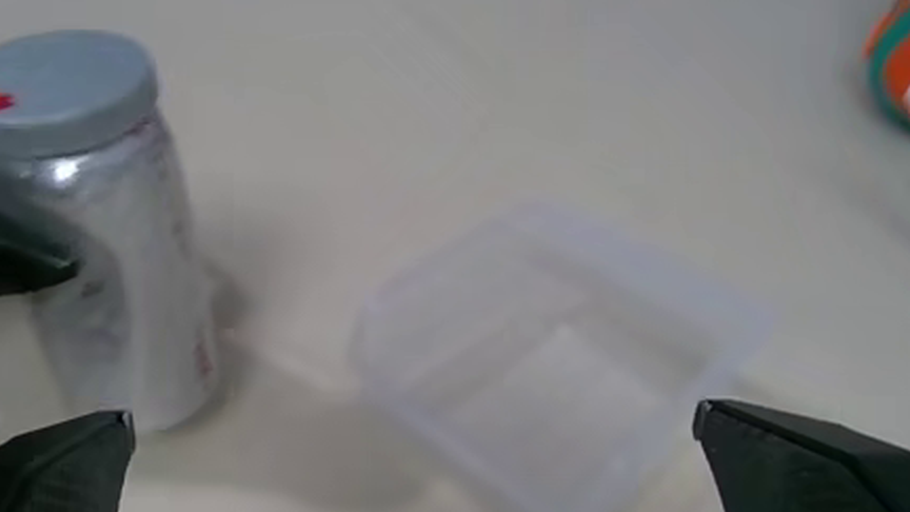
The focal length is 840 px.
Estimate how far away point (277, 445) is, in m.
0.291
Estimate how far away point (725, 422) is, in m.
0.097
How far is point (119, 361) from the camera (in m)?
0.258
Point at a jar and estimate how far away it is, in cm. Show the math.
Pixel: (114, 256)
Opposite edges: (35, 37), (161, 428)
Apparent span = sqrt((161 - 35)^2 + (428 - 37)^2) = 411 px
Real span: about 12.5 cm
Distance from the camera = focal length * real span / apparent span = 840 * 12.5 / 411 = 25.5 cm
